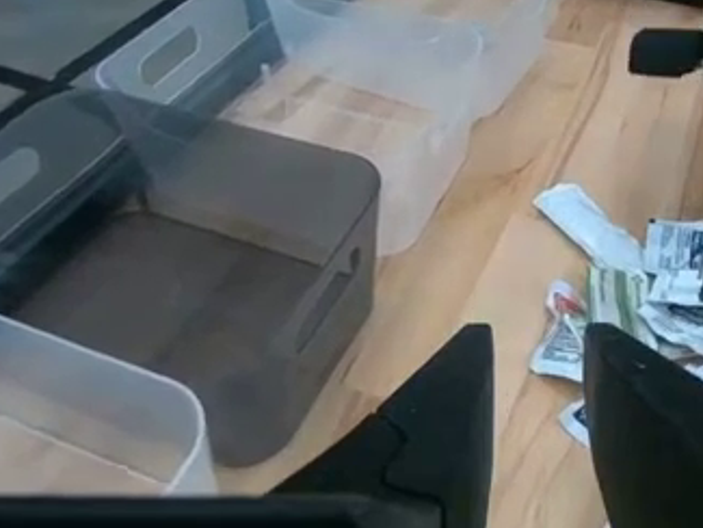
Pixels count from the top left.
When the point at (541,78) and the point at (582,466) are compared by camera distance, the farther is the point at (541,78).
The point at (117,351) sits 38.5 cm from the camera.
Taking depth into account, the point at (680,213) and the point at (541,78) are 17.3 cm apart.
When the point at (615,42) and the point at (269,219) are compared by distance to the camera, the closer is the point at (269,219).
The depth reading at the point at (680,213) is 41.3 cm.
